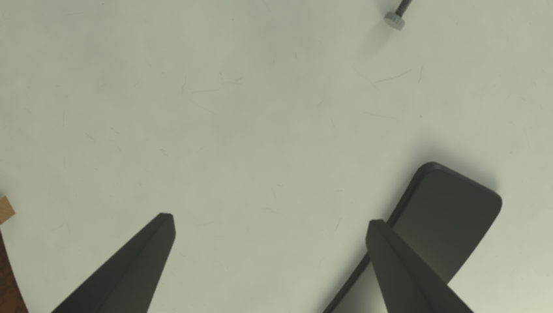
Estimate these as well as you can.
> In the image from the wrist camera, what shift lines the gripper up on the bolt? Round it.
Slide 2 inches to the right and 3 inches up.
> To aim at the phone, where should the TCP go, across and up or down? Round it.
It needs 4 inches to the right and 1 inch down.
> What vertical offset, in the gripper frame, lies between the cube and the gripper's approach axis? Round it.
Around 1 inch down, I think.
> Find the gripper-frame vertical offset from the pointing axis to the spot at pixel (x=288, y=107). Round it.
Just 2 inches up.
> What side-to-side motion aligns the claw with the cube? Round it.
Around 9 inches to the left.
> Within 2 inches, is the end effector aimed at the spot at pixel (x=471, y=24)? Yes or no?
No.
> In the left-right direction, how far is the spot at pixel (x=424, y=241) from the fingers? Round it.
Close to 3 inches to the right.
